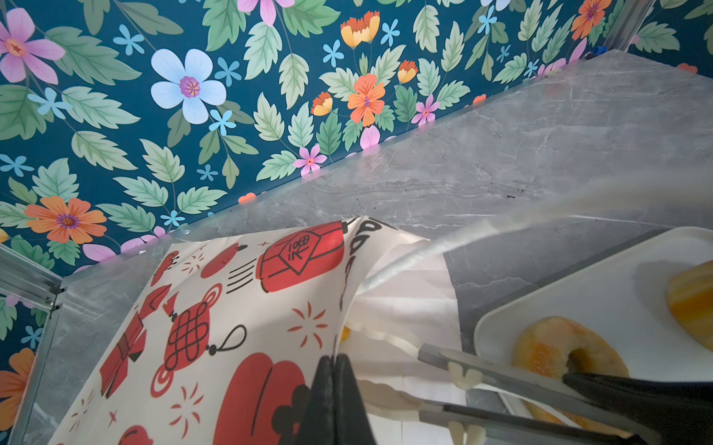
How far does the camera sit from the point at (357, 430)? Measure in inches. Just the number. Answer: 2.5
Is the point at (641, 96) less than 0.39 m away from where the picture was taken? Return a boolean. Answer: false
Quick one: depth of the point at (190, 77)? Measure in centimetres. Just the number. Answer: 32.4
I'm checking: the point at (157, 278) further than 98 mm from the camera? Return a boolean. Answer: true
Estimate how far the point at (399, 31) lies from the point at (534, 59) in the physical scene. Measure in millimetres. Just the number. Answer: 338
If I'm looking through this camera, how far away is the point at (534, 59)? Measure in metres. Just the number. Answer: 0.568
